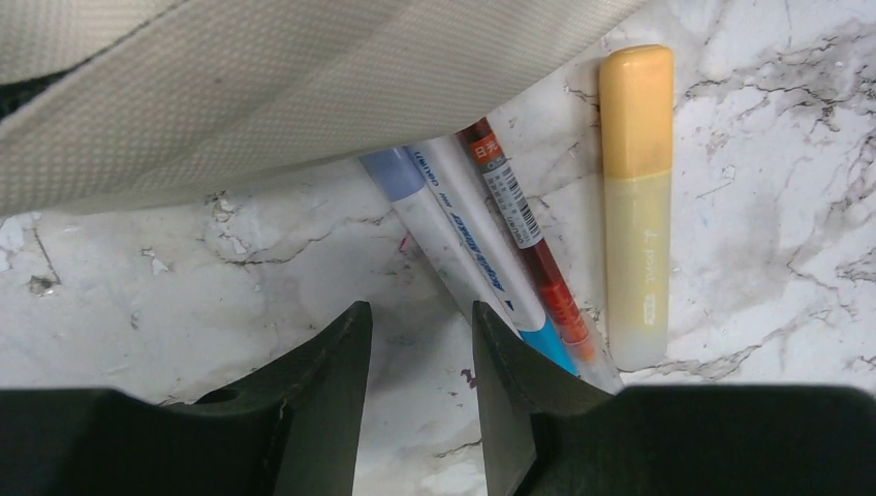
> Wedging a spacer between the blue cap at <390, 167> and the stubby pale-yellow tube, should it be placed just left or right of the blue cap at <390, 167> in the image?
right
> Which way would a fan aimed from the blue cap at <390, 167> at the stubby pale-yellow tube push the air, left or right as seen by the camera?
right
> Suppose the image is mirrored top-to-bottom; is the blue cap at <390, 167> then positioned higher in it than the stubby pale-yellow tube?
yes
